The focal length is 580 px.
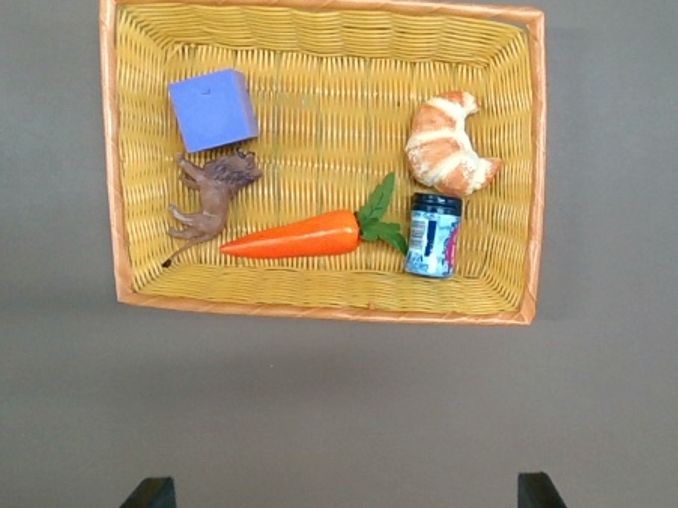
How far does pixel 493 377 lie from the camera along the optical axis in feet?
1.98

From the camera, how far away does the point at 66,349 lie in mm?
634

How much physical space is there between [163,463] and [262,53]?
443 millimetres

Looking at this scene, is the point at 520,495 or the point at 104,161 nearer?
the point at 520,495

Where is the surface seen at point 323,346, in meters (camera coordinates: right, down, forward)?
(-0.015, 0.097, 0.613)

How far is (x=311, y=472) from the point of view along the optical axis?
62.6cm

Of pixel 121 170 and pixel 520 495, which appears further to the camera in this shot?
pixel 121 170

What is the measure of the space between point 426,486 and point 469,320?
20.6 cm

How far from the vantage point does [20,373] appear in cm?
64.0

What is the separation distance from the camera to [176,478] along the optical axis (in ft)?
2.09

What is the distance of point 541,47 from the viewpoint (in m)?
0.51

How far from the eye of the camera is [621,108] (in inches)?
22.39

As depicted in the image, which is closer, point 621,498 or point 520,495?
point 520,495

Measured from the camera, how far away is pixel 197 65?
1.950 feet

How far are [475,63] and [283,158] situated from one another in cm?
21.3

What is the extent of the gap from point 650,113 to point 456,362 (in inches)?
12.73

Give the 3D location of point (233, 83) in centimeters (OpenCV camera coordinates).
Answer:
(-9.4, -15.3, 53.7)

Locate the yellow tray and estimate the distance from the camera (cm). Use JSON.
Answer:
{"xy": [316, 2], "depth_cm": 51.7}
